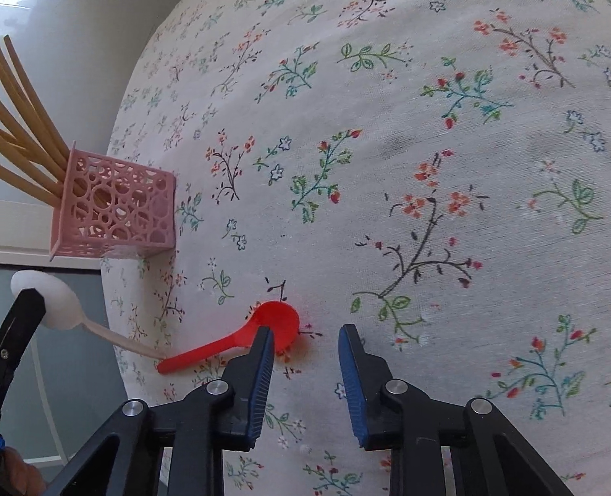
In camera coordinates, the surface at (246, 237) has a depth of 167mm.
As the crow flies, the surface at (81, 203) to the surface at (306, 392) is 188mm.
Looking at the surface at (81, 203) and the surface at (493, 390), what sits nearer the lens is the surface at (493, 390).
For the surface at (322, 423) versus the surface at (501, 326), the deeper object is the surface at (322, 423).
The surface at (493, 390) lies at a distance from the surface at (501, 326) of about 28mm.
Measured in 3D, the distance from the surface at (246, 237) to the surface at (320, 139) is 71mm.
